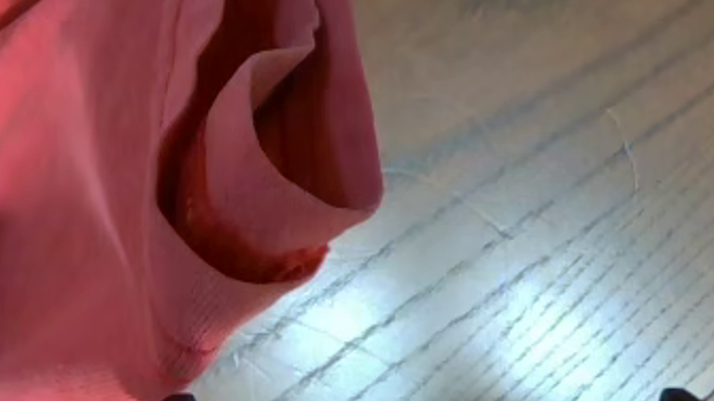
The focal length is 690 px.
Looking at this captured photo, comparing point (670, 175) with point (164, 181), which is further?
point (670, 175)

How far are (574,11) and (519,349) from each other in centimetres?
11.4

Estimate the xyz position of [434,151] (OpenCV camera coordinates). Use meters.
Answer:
(0.024, -0.015, 0.211)

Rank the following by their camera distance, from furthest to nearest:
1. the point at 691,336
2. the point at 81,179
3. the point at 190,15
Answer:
1. the point at 691,336
2. the point at 81,179
3. the point at 190,15

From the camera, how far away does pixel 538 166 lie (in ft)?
0.703

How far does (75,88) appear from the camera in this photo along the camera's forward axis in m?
0.194

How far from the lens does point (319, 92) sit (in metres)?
0.188

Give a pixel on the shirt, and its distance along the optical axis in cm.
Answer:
(270,115), 19.2 cm

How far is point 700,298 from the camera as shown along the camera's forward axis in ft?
0.761

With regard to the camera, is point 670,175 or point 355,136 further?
point 670,175

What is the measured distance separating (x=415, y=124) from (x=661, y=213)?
0.089 meters

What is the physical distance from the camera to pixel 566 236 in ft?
0.730

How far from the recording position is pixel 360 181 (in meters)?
0.192

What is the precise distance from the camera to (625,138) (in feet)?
0.696

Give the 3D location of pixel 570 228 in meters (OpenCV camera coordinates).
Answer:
(0.071, 0.009, 0.221)

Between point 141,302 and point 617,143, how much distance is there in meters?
0.152

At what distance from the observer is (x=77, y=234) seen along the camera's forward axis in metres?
0.207

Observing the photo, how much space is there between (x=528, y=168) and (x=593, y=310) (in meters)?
0.058
